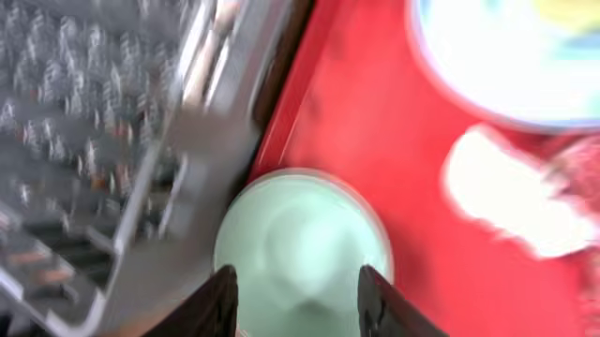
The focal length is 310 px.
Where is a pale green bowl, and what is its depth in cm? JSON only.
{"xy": [300, 239], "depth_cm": 24.2}
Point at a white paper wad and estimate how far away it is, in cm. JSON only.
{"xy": [507, 192], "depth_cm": 17.1}
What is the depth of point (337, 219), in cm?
23.4
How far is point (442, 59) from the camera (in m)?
0.21
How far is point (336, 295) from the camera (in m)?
0.23
